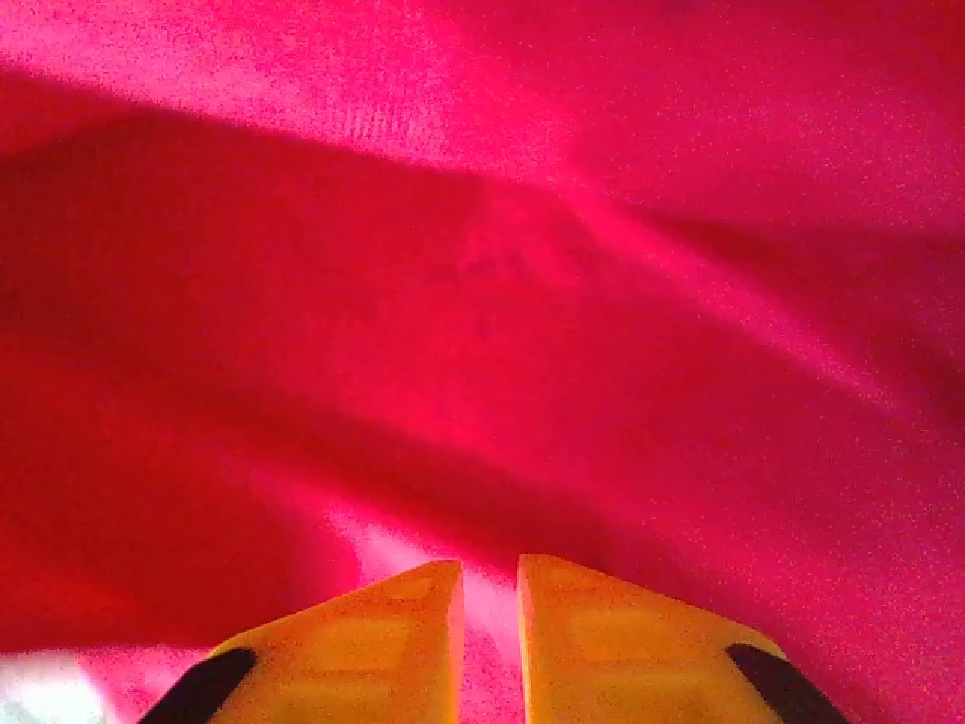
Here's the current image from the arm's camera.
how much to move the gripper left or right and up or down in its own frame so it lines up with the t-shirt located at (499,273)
right by 0.3 cm; up by 3.3 cm

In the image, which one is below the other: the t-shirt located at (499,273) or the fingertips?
the fingertips

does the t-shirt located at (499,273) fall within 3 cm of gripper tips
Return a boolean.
false

